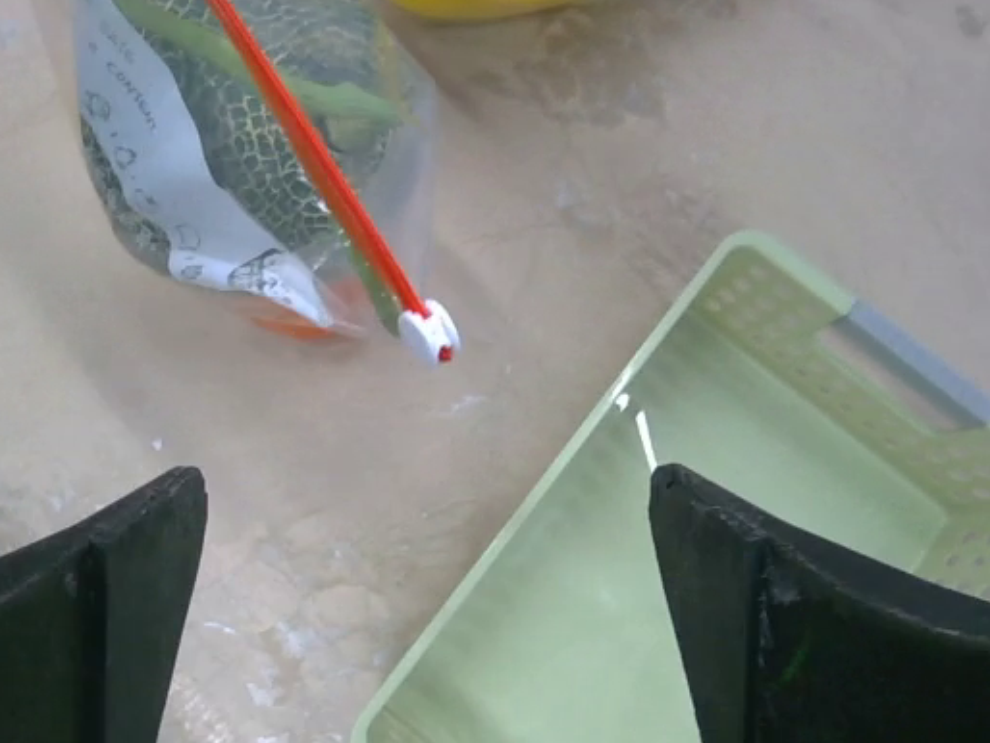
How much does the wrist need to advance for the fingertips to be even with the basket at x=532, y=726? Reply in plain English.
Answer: Along the tool axis, the basket sits beyond the tool tip by 29 mm.
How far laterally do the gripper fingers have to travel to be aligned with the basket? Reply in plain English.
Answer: To line the gripper up with the basket, it needs to move 52 mm right.
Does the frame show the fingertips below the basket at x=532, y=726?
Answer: No.
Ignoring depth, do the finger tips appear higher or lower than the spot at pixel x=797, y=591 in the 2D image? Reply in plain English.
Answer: The finger tips are higher in the 2D image.
